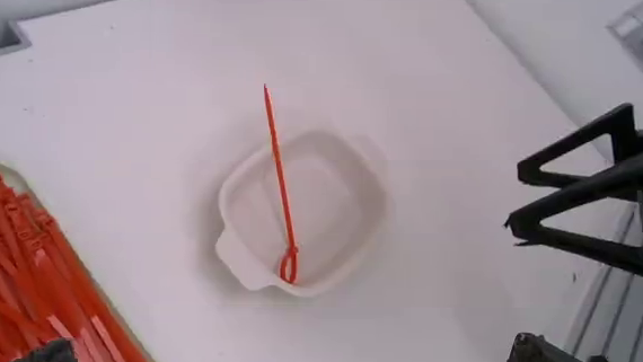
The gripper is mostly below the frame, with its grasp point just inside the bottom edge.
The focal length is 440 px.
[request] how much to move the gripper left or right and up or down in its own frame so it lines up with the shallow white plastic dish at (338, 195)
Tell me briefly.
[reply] You'd move 5.4 centimeters to the right and 14.8 centimeters down.
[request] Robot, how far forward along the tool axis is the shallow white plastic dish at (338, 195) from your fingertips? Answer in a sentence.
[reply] Only counting the approach direction, the shallow white plastic dish at (338, 195) is forward of the fingertip plane by 39.3 centimeters.
